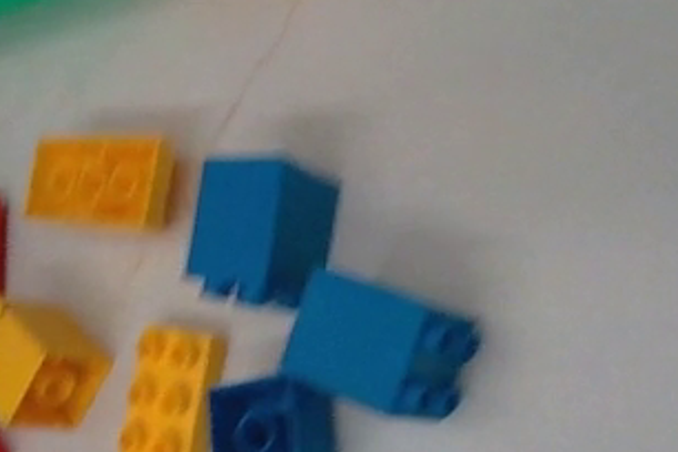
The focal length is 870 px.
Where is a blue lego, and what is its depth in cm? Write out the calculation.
Location: (264, 216)
Edges: (250, 302), (275, 158)
Span in the image = sqrt((275 - 250)^2 + (302 - 158)^2) = 146 px
True span ≈ 4.3 cm
Depth = focal length * true span / span in the image = 870 * 4.3 / 146 = 25.6 cm
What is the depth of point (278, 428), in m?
0.254
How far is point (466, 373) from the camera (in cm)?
24.8
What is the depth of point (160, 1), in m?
0.335
